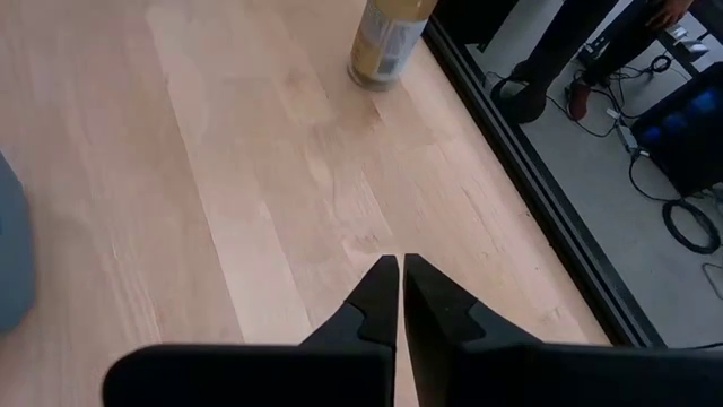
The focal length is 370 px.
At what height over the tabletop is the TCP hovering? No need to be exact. The drop is 179 mm.
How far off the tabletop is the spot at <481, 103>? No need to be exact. It's 17 mm up.
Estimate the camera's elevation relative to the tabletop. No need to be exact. It's 277 mm up.
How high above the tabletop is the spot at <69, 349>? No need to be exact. Its height is 0 mm.
